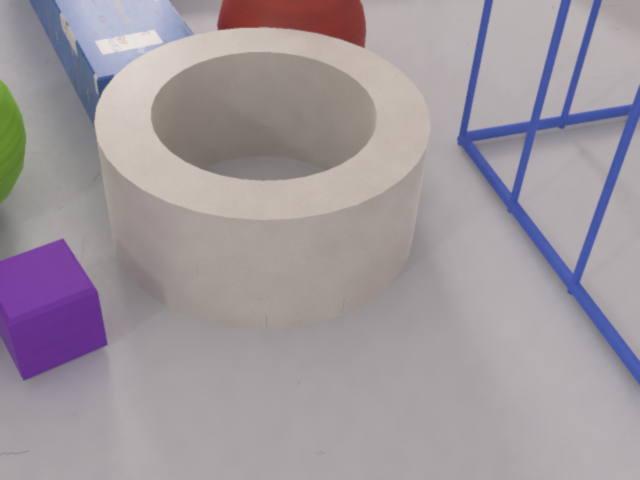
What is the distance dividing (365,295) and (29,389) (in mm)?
110

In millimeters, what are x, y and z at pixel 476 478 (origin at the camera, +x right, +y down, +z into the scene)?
(44, 68, 243)

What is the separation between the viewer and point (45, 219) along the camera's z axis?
1.032ft

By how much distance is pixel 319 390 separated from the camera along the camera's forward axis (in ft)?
0.86

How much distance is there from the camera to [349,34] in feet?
1.14

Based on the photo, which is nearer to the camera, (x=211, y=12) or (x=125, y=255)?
(x=125, y=255)

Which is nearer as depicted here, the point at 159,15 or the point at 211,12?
the point at 159,15

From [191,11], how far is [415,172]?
8.29 inches

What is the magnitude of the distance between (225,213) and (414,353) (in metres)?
0.08

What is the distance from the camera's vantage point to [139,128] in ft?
0.91

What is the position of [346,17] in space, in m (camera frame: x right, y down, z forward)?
(0.011, -0.090, 0.345)

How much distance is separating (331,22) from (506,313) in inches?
5.32

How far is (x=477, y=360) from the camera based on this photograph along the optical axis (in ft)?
0.90

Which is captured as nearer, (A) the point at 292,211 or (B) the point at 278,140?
(A) the point at 292,211

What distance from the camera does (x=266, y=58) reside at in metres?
0.32

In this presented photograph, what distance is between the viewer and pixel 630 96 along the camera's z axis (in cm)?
39.6

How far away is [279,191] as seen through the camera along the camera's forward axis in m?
0.26

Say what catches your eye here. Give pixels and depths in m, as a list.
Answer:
- cube (48, 309): 0.248 m
